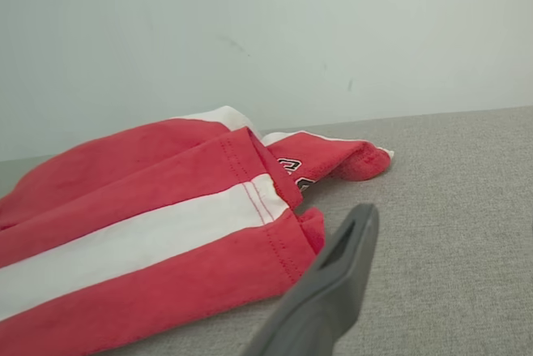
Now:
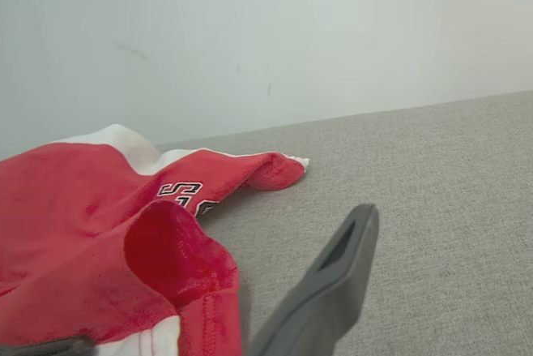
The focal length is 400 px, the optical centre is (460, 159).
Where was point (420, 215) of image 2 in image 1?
[508, 216]
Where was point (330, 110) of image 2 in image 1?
[404, 107]
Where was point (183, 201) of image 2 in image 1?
[283, 176]
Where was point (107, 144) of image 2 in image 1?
[219, 122]
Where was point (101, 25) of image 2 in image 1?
[205, 16]
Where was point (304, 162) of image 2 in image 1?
[391, 154]
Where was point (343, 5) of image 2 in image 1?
[426, 4]
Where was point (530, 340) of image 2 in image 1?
out of view
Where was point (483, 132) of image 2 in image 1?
out of view
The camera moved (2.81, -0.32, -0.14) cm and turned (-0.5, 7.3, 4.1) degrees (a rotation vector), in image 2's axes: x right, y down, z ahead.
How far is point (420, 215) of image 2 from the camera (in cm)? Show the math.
Same point in image 1: (508, 216)
Lens distortion: small
Without the rotation = (508, 216) rotated by (0.5, -7.3, -4.1) degrees = (461, 210)
Shift in x = 461 − 420 = 41 px
Pixels from centre = 461 − 460 = 1 px
Depth = (focal length × move right − pixels from centre × move ahead) ÷ shift = (400 × 2.81 − 1 × (-0.14)) ÷ 41 = (1124 − (-0.14)) ÷ 41 = 1124.14 ÷ 41 = 27.4 cm
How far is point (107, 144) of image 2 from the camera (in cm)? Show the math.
Same point in image 1: (219, 122)
Lens distortion: too large to triangulate
Depth ≈ 25.7 cm
